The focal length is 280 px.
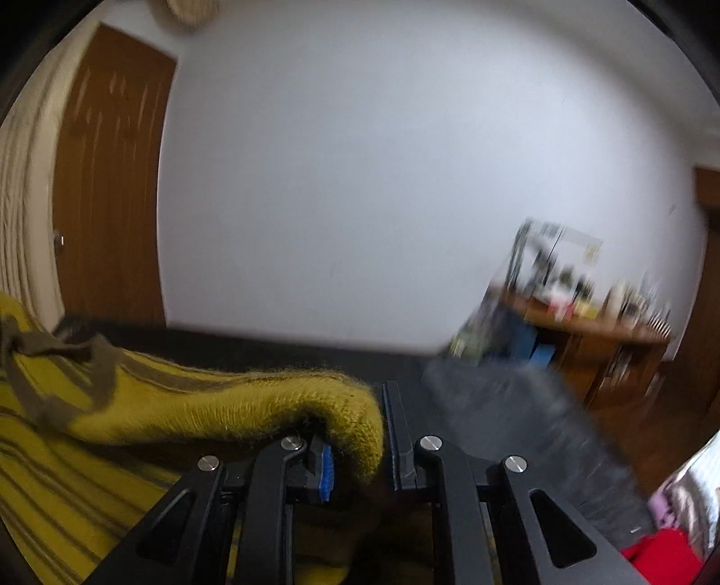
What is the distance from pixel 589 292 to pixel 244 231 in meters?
2.273

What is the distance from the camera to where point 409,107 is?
3.847ft

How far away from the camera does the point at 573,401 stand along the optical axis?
1.297ft

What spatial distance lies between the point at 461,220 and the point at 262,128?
121.9cm

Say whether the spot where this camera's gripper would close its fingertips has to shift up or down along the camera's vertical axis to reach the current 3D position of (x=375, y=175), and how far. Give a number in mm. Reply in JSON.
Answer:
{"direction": "up", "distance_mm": 775}

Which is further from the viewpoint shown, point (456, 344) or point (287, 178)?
point (456, 344)

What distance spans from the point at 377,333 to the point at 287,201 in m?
0.926

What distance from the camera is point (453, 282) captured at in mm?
1570

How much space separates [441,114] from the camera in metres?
1.185

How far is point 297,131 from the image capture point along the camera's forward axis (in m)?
1.211

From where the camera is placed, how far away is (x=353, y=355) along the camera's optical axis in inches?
19.50

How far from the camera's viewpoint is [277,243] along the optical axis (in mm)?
1452

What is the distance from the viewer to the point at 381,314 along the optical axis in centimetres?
164.0

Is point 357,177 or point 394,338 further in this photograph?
point 394,338

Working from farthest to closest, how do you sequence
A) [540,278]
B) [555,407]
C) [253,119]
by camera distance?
[540,278]
[253,119]
[555,407]

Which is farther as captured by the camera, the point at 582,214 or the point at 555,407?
the point at 582,214

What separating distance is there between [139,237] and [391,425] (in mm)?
1841

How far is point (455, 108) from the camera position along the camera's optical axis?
116.6 centimetres

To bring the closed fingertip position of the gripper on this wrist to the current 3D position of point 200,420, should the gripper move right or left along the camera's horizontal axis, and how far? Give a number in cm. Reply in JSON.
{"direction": "left", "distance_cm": 6.4}

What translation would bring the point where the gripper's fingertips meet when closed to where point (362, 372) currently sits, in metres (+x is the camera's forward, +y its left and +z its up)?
(0.323, 0.005, -0.056)

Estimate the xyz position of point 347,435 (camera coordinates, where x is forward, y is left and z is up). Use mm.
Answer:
(76, 5, -35)

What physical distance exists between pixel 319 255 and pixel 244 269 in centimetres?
45.7

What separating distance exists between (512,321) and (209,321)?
183.9 cm

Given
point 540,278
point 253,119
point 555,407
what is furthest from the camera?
point 540,278

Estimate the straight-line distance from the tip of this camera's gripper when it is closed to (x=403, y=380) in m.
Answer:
0.325

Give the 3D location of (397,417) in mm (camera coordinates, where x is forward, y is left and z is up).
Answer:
(88, -11, -33)

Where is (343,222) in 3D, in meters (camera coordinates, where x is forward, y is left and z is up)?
(1.427, 0.114, 0.499)
